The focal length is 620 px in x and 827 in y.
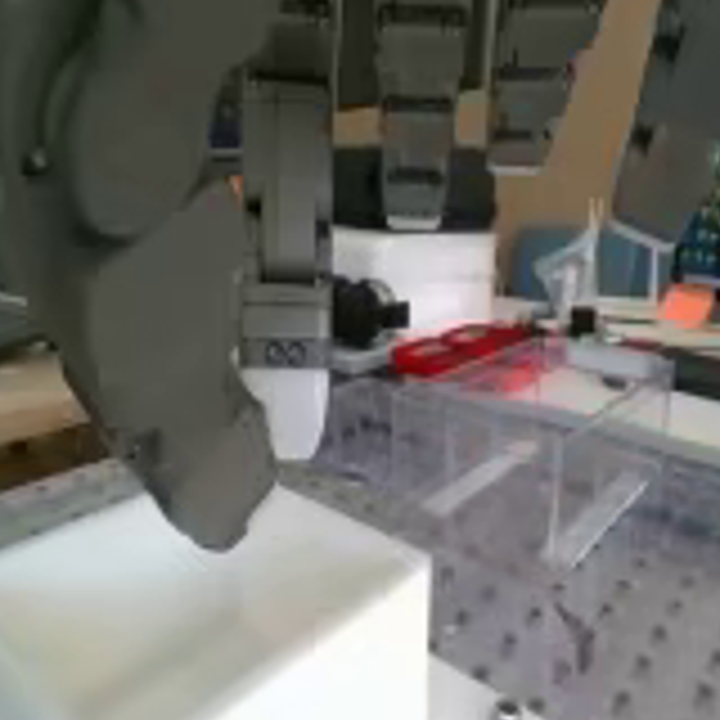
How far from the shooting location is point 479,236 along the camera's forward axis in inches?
55.72

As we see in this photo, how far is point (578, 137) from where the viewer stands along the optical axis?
111.41 inches

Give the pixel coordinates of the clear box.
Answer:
(582, 447)

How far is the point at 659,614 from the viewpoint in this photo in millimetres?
278

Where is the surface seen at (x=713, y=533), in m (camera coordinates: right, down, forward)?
(0.205, 0.076, 0.342)

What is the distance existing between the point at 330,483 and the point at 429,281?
0.93 m

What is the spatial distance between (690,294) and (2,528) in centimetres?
107.3

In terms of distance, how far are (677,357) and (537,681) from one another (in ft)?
2.79

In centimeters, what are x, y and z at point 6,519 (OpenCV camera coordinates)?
(-21.1, 7.2, 37.7)

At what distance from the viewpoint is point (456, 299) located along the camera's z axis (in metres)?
1.37

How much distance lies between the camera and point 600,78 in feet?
8.99

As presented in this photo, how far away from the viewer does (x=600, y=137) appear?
2.76 meters

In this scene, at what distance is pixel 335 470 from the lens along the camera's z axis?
43.8cm

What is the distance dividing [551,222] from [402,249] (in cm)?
191.6

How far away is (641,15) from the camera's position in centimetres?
259.8
